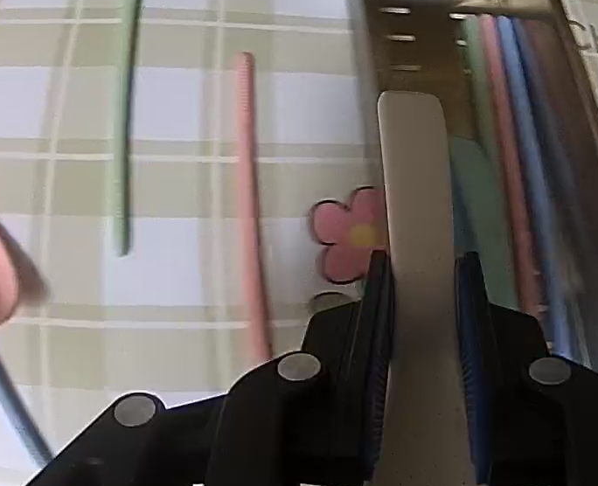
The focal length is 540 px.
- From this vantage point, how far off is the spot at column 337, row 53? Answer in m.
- 0.220m.
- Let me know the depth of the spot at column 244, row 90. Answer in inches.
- 8.2in.
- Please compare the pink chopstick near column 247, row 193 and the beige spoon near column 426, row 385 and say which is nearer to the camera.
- The beige spoon.
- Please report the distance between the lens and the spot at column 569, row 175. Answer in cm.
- 20.3cm.
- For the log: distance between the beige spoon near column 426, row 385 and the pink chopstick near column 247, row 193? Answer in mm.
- 112mm.
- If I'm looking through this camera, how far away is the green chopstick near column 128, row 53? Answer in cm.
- 20.6cm.
